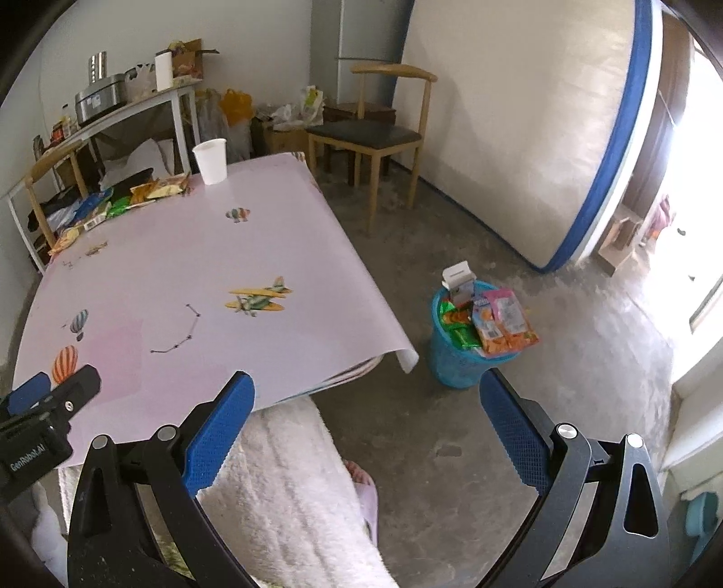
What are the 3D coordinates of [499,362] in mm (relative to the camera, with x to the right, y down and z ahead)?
(272, 135, 530)

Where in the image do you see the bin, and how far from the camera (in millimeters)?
(470, 334), 580 millimeters

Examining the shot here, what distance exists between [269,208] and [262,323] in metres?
0.220

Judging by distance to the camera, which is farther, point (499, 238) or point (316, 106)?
point (316, 106)

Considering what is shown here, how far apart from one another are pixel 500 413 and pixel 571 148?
3.636 ft

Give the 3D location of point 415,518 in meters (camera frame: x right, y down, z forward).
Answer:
(0.098, 0.475, 0.456)

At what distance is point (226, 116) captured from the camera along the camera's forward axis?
52.00 inches

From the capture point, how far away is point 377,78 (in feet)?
4.791

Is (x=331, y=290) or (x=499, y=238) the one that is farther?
(x=499, y=238)

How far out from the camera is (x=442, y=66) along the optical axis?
1.063m

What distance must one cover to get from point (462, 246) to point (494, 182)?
36.7cm

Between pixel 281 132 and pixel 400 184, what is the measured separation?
81.0cm

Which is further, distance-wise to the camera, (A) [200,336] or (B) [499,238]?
(B) [499,238]

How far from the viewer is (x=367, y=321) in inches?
9.77

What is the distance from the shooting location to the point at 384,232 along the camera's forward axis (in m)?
1.143

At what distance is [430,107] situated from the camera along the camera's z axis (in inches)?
49.42

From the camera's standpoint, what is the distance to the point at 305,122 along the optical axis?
1.503 metres

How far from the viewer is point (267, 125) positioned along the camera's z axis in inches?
58.61
